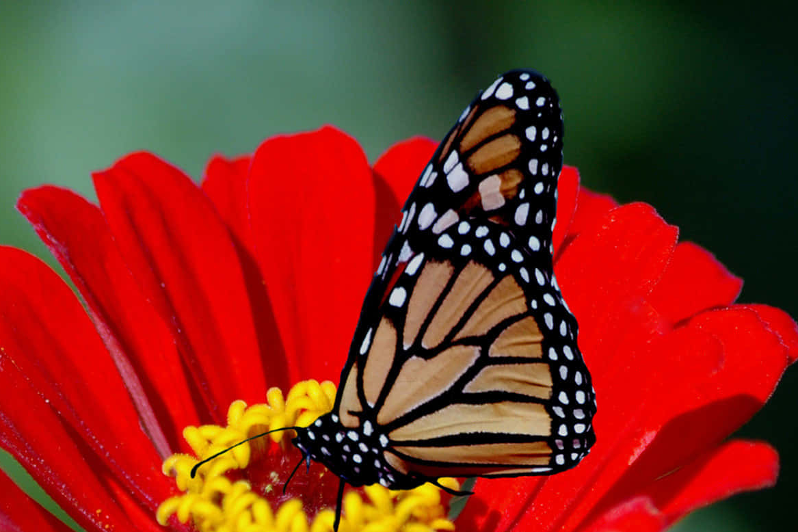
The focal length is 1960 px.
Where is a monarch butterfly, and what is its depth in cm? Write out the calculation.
Position in the image: (466, 316)
Edge pixels: (420, 484), (528, 74)
Apparent size = √((528 − 420)² + (484 − 74)²) = 424 px
Real size ≈ 5.4 cm
Depth = focal length × real size ÷ apparent size = 1960 × 5.4 ÷ 424 = 25.0 cm
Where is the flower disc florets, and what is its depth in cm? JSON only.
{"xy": [293, 514], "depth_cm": 24.6}
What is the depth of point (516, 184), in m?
0.240
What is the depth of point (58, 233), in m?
0.258
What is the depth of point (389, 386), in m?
0.256
